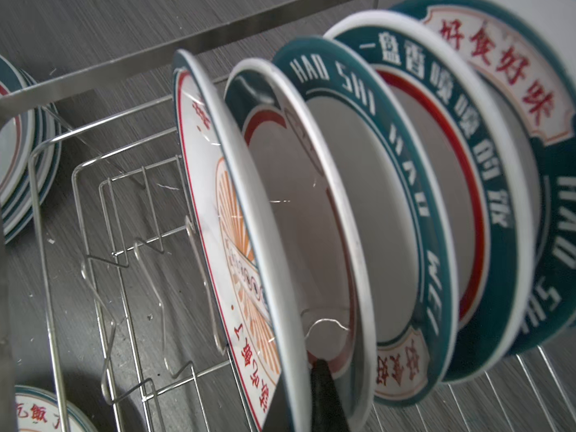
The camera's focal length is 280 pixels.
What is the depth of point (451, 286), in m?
0.084
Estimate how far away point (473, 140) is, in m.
0.087
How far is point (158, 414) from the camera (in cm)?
22.8
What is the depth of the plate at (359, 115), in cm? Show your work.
Real span ≈ 12.2 cm
Opposite edges: (330, 40), (435, 384)
Apparent span = √((435 - 330)² + (384 - 40)²) = 360 px
Distance = focal length × real span / apparent span = 280 × 12.2 / 360 = 9.5 cm
